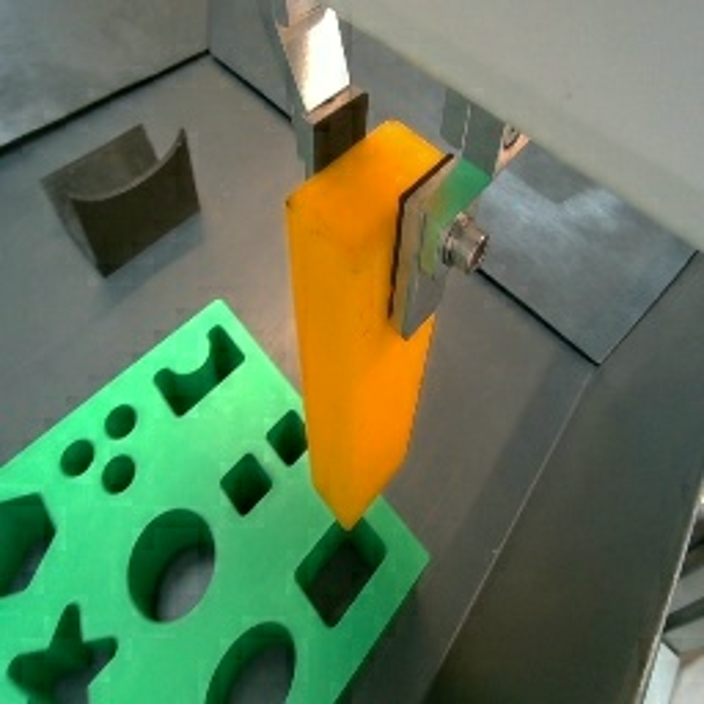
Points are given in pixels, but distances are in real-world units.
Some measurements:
**How far off is point (521, 633) from point (218, 37)?**
In the real scene, point (218, 37) and point (521, 633) are separated by 68.5 cm, point to point.

**Depth of point (298, 386) from the viewer?**
From the viewpoint of this photo, point (298, 386) is 38.7 cm away.

**Is point (501, 185) farther from the camera than point (218, 37), or is it the other way around?**
In terms of distance to the camera, between point (501, 185) and point (218, 37) the larger belongs to point (218, 37).

**I want to know how far point (23, 67) is from the camera.**
From the viewpoint of this photo, point (23, 67) is 52.8 cm away.

**I need to know which is nearer the camera, point (468, 45) or point (521, 633).**
Of point (468, 45) and point (521, 633), the one in front from the camera's view is point (468, 45).

**For this image, determine the depth of point (31, 587).**
The distance from the camera to point (31, 587) comes out to 25.3 cm.

**Find the distance between point (298, 386) and point (23, 67).**
distance from point (298, 386) to point (23, 67) is roughly 47.9 cm

